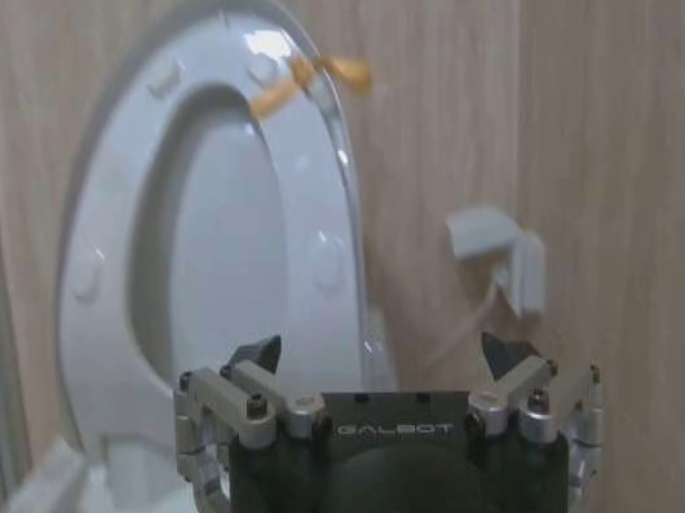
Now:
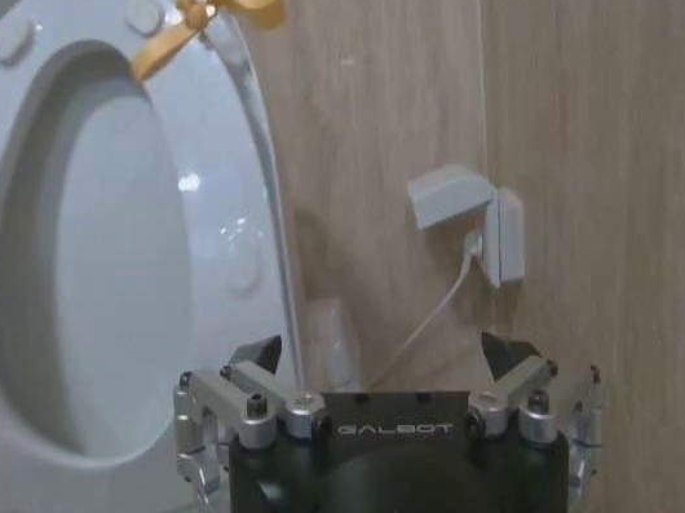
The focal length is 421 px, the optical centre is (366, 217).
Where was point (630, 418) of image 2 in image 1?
[622, 430]
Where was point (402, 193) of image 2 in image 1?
[439, 223]
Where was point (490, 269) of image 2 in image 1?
[513, 298]
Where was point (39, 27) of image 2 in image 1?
[183, 67]
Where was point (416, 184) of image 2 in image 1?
[454, 218]
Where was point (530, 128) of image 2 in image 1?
[555, 184]
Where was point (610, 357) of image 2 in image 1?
[609, 380]
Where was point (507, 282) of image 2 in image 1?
[527, 311]
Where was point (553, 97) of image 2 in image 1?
[576, 163]
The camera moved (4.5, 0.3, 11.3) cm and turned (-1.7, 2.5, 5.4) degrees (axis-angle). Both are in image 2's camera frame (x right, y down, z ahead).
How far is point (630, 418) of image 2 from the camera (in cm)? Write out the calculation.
Same point in image 1: (622, 430)
Lens distortion: small, but non-square pixels can throw off triangulation
Estimated depth ~ 39.1 cm
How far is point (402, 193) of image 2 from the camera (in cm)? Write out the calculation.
Same point in image 1: (439, 223)
Lens distortion: small
With the camera's turn undone = (439, 223) rotated by (1.7, -2.5, -5.4) degrees = (420, 205)
Shift in x = 420 - 402 = 18 px
Pixels from centre = 420 - 366 = 54 px
Depth = (focal length * move right - pixels from centre * move ahead) / shift = (421 * 4.5 - 54 * 11.3) / 18 = (1894.5 - 610.2) / 18 = 1284.3 / 18 = 71.3 cm
